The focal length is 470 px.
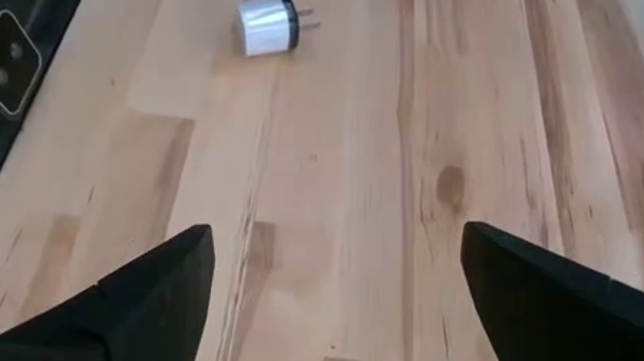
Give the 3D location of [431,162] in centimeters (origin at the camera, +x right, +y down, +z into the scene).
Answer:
(6.6, -1.1, 28.4)

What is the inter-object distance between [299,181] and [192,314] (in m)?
0.179

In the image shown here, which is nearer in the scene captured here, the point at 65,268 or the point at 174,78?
the point at 65,268

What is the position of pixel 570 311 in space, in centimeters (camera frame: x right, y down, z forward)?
(3.8, 2.0, 7.3)

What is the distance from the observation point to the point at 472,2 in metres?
0.351

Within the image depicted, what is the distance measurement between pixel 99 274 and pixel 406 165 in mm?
178

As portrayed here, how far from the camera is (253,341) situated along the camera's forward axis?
0.226 m

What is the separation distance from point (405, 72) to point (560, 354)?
257 millimetres

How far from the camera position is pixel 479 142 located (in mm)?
296

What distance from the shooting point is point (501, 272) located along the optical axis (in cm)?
9.2

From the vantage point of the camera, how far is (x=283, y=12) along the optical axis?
0.913 feet

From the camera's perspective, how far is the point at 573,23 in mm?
357

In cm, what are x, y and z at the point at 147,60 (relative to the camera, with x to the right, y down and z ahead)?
(-11.0, -7.6, 28.5)

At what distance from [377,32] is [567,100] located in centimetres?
13.8

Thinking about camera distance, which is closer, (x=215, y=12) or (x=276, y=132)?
(x=276, y=132)

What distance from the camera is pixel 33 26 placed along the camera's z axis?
271 millimetres

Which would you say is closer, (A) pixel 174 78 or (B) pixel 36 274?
(B) pixel 36 274

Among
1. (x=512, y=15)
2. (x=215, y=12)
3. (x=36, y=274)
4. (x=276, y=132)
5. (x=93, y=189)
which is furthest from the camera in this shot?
(x=512, y=15)

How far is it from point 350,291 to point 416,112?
124 mm

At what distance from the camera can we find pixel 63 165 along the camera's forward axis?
0.248m

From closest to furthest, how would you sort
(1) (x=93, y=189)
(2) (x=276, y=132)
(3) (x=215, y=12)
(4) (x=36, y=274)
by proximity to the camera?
(4) (x=36, y=274), (1) (x=93, y=189), (2) (x=276, y=132), (3) (x=215, y=12)

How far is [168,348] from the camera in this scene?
78mm

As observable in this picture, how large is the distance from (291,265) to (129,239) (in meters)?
0.085
